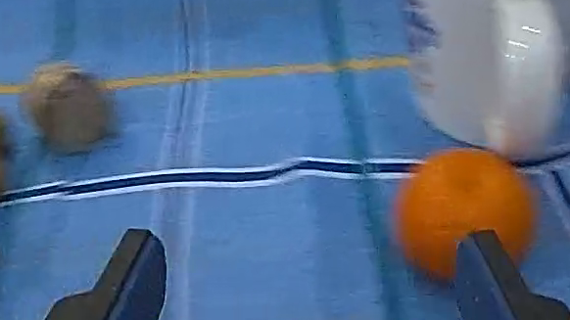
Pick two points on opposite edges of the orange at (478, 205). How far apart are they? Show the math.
True span ≈ 4.6 cm
Endpoints: (398, 230), (531, 190)
Apparent span = √((531 - 398)² + (230 - 190)²) = 139 px
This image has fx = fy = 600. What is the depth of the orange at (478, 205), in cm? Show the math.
Distance = focal length · true span / apparent span = 600 · 4.6 / 139 = 19.9 cm
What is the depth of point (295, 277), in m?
0.195
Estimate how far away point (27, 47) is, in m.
0.321
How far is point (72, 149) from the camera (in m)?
0.259
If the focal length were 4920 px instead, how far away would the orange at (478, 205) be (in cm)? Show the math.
Distance = focal length · true span / apparent span = 4920 · 4.6 / 139 = 162.8 cm
